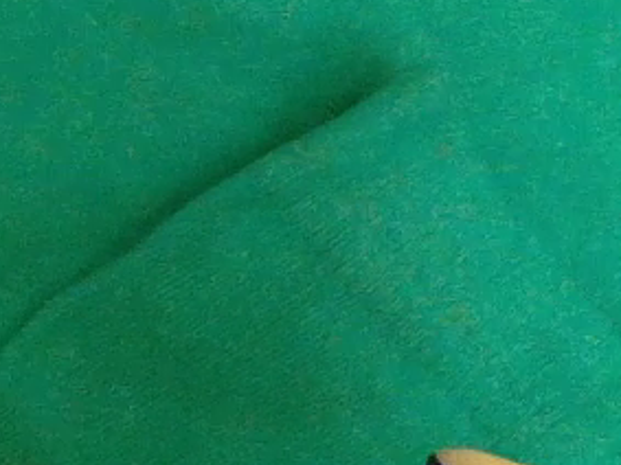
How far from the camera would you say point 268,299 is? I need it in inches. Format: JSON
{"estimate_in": 4.1}
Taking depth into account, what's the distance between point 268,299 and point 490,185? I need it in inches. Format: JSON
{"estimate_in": 1.3}
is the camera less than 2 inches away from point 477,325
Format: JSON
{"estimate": false}
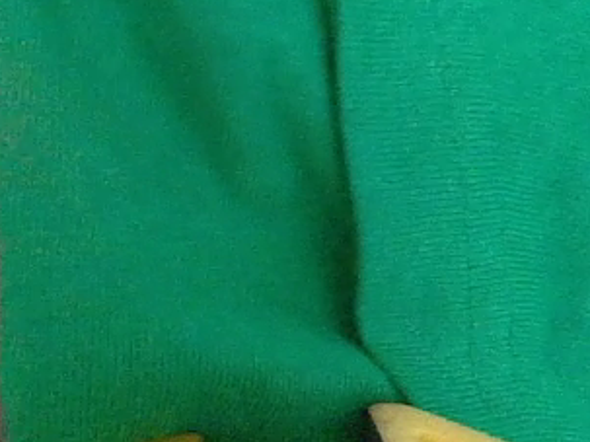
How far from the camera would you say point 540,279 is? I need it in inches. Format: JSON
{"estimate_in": 4.1}
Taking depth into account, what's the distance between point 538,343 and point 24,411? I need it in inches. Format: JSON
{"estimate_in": 2.6}
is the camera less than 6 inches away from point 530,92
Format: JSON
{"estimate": true}
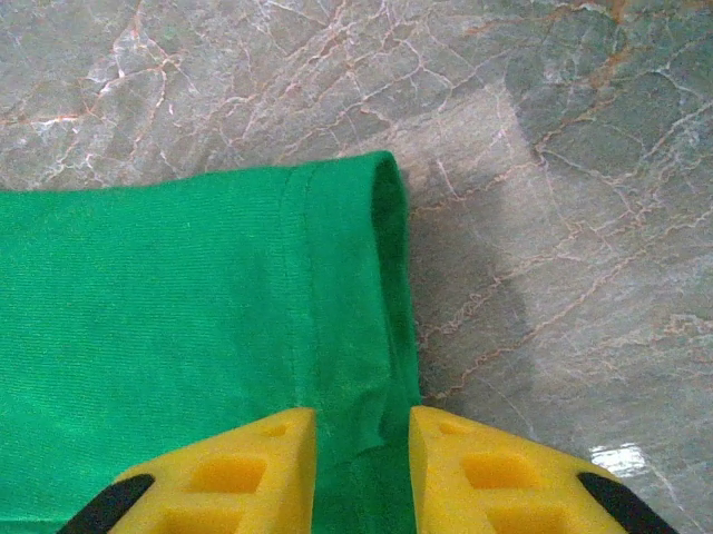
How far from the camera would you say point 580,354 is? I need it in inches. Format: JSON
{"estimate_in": 4.7}
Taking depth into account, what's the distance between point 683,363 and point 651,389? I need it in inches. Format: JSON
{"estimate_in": 0.4}
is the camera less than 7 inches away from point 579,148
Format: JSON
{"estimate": true}
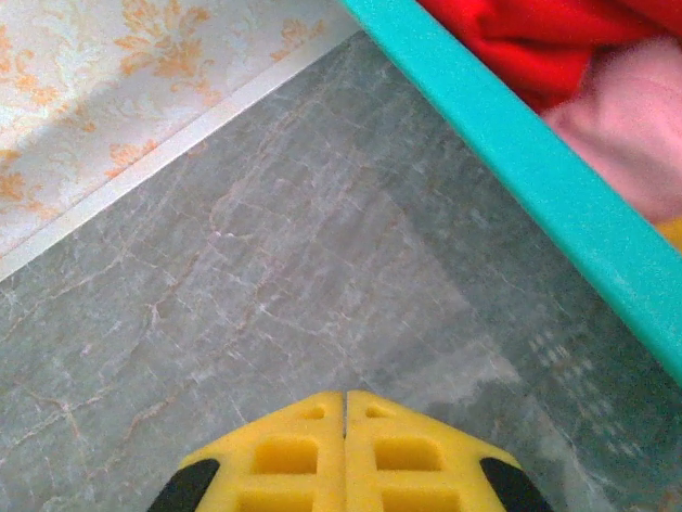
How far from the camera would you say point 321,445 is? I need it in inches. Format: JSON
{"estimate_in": 2.7}
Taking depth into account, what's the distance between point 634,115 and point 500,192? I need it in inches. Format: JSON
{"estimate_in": 3.2}
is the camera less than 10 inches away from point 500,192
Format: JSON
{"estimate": true}
